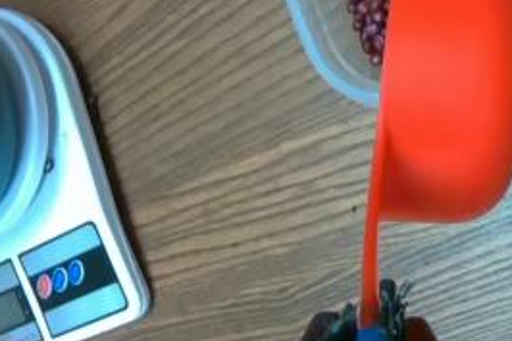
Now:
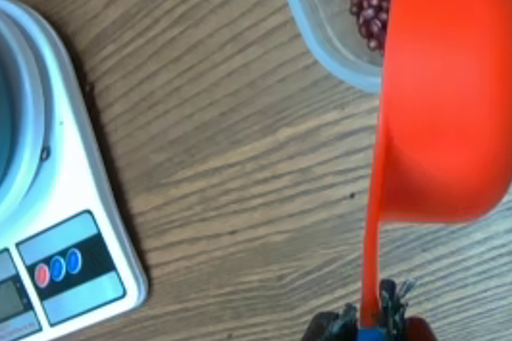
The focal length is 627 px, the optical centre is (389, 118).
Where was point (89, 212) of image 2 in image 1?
[92, 224]
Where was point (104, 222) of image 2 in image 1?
[107, 233]
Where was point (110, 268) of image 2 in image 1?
[112, 280]
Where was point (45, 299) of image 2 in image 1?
[47, 310]
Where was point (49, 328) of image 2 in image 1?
[50, 339]
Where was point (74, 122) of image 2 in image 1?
[77, 134]
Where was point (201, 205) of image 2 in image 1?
[203, 217]
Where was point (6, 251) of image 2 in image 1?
[9, 262]
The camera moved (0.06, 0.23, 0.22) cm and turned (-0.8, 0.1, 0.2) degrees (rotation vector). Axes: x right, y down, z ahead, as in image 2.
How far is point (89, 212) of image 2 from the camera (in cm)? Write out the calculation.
Match in image 1: (92, 224)
Lens distortion: small
With the camera's turn undone = (92, 224) rotated by (0.8, -0.1, -0.2) degrees = (92, 216)
Disparity in y = 216 - 212 = 4 px, too small to triangulate
Estimated depth ≈ 35.7 cm
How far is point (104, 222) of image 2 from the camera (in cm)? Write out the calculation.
Match in image 1: (107, 233)
Lens distortion: small
With the camera's turn undone = (107, 233) rotated by (0.8, -0.1, -0.2) degrees = (107, 225)
Disparity in x = 107 - 104 = 3 px, too small to triangulate
Estimated depth ≈ 35.4 cm
